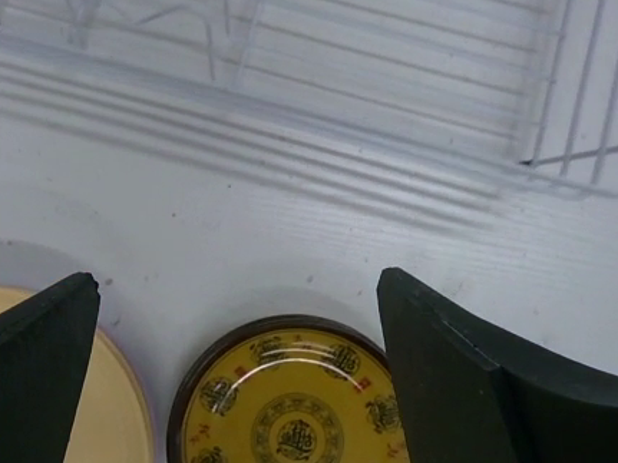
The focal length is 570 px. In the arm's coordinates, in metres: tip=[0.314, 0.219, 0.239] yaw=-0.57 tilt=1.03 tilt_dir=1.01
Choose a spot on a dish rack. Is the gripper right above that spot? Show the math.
Dish rack: pixel (443, 12)
Where the gripper would land: (257, 292)
Error right in the picture ≈ 0.128 m
Error up in the picture ≈ 0.185 m
Picture right, in the arm's axes = (cos(yaw), sin(yaw)) = (cos(-0.57), sin(-0.57)) = (0.842, -0.540)
Picture up, in the arm's axes = (-sin(yaw), cos(yaw)) = (0.540, 0.842)
Move = error right · picture right + error up · picture up = 0.128 · (0.842, -0.540) + 0.185 · (0.540, 0.842) = (0.208, 0.087) m
Target = tip + move = (0.314, 0.219) + (0.208, 0.087) = (0.522, 0.306) m
Length of the move = √(0.208² + 0.087²) = 0.225 m
Lined up (within 0.02 m)? 0.225 ≥ 0.02, so no
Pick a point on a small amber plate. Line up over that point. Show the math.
Small amber plate: pixel (287, 447)
Where the gripper would land: (257, 292)
Error right in the picture ≈ 0.018 m
Error up in the picture ≈ -0.093 m
Picture right, in the arm's axes = (cos(yaw), sin(yaw)) = (cos(-0.57), sin(-0.57)) = (0.842, -0.540)
Picture up, in the arm's axes = (-sin(yaw), cos(yaw)) = (0.540, 0.842)
Move = error right · picture right + error up · picture up = 0.018 · (0.842, -0.540) + (-0.093) · (0.540, 0.842) = (-0.035, -0.088) m
Target = tip + move = (0.314, 0.219) + (-0.035, -0.088) = (0.279, 0.131) m
Length of the move = √((-0.035)² + (-0.088)²) = 0.095 m
Lined up already (within 0.02 m)? 0.095 ≥ 0.02, so no
